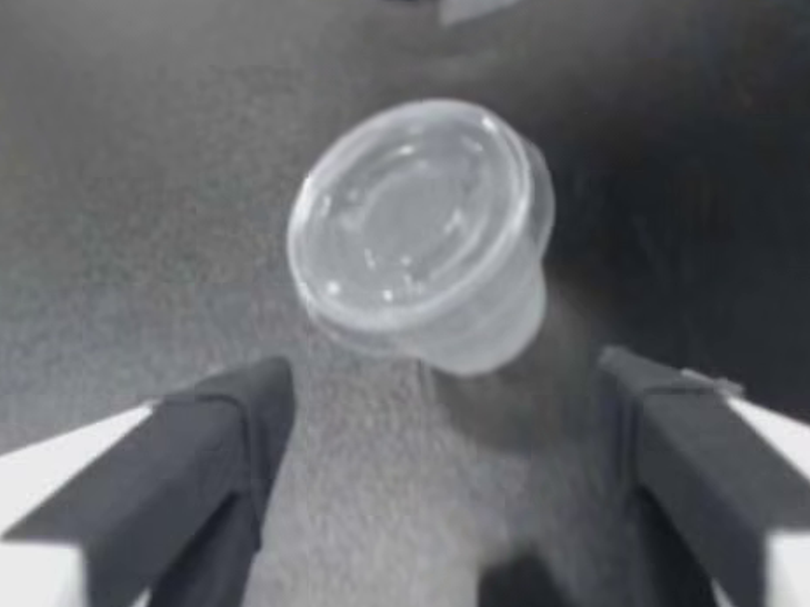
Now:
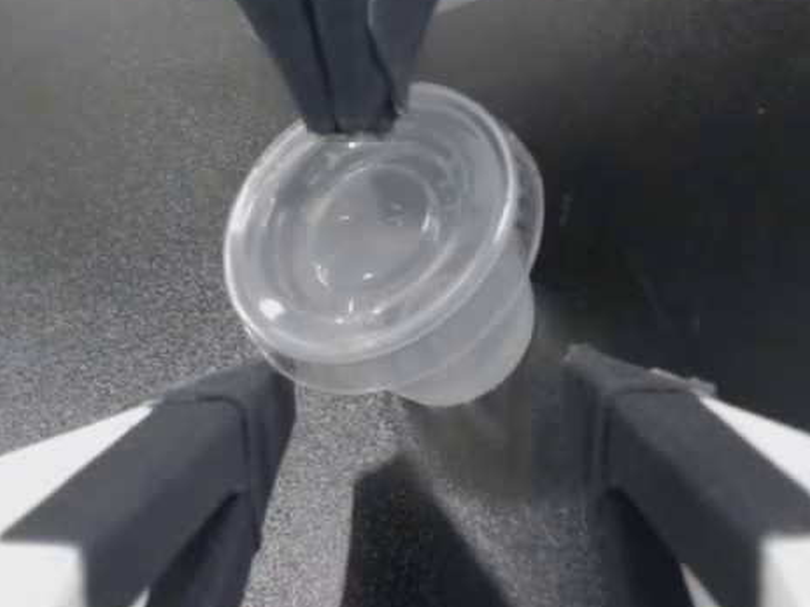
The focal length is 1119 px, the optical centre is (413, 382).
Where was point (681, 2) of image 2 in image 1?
[680, 6]
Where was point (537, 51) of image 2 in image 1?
[557, 48]
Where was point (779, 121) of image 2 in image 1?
[759, 107]
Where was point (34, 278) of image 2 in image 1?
[120, 243]
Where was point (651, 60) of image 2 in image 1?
[653, 56]
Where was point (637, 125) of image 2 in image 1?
[640, 110]
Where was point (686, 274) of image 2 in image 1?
[676, 234]
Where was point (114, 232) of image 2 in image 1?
[190, 203]
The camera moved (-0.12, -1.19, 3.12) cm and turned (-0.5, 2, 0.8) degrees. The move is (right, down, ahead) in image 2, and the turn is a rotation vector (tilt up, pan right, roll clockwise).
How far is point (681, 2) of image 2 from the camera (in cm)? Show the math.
Same point in image 1: (680, 6)
Lens distortion: small
Corrected for the turn = (680, 6) rotated by (0.5, -2, -0.8) degrees = (634, -5)
Parallax in x = 634 - 681 = -47 px
Pixels from centre = 634 - 413 = 221 px
Depth = (focal length × move right - pixels from centre × move ahead) / parallax = (1119 × (-0.12) - 221 × 3.12) / (-47) = (-134.28 - 689.52) / (-47) = -823.8 / (-47) = 17.5 cm
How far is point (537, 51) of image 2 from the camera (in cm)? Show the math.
Same point in image 1: (557, 48)
Lens distortion: small
Corrected for the turn = (557, 48) rotated by (0.5, -2, -0.8) degrees = (513, 37)
Parallax in x = 513 - 537 = -24 px
Pixels from centre = 513 - 413 = 100 px
Depth = (focal length × move right - pixels from centre × move ahead) / parallax = (1119 × (-0.12) - 100 × 3.12) / (-24) = (-134.28 - 312) / (-24) = -446.28 / (-24) = 18.6 cm
